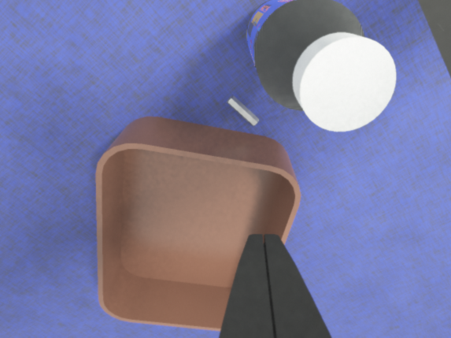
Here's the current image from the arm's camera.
**Question:** Sideways distance, fingertips to the bottle at (327,68)?
**Answer:** 1.7 centimetres right

**Question:** How far should the fingers shift up or down, in the wrist frame, to be in line with the driver bit at (242,110)?
**Answer:** 0.6 centimetres up

**Question:** gripper to the spot at pixel (443,260) move?? left right up down fwd back
**Answer:** 24.3 centimetres right, 19.4 centimetres down, 17.3 centimetres forward

**Question:** how much to move the arm left or right and up or down so it lines up with the spot at pixel (69,280)
**Answer:** 22.1 centimetres left, 21.7 centimetres down

**Question:** How far is it, along the gripper's heading, from the fingertips to the driver bit at (242,110)?
**Answer:** 15.3 centimetres

**Question:** you're the gripper. is the bin at (184,217) less than 48 centimetres from your fingertips? Return a boolean.
**Answer:** true

**Question:** From the wrist camera, does the spot at pixel (86,213) show up left or right of the gripper?
**Answer:** left

**Question:** How far must I translate sideways so my jaws align with the driver bit at (242,110)?
**Answer:** 0.7 centimetres left

